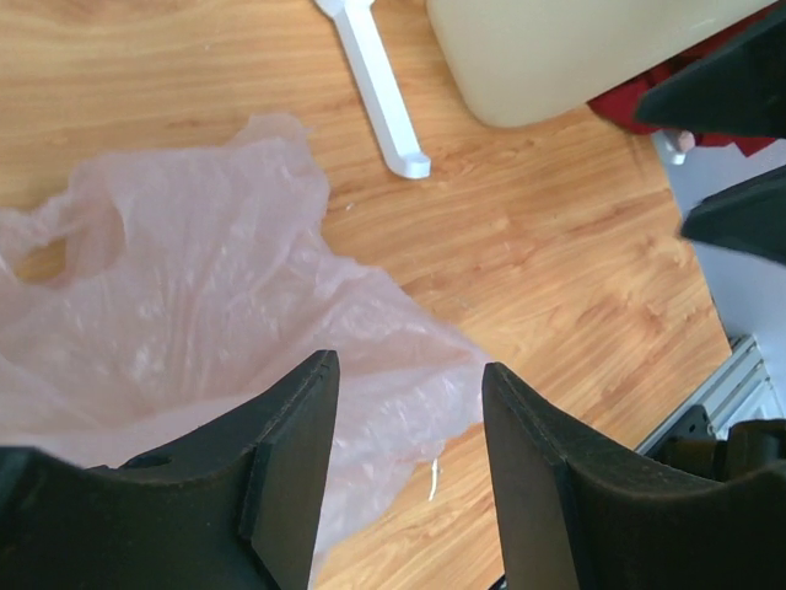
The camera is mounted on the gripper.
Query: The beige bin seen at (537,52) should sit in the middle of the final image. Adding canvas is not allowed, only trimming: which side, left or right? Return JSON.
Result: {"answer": "left"}
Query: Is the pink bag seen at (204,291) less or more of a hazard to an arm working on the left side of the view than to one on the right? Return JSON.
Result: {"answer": "more"}
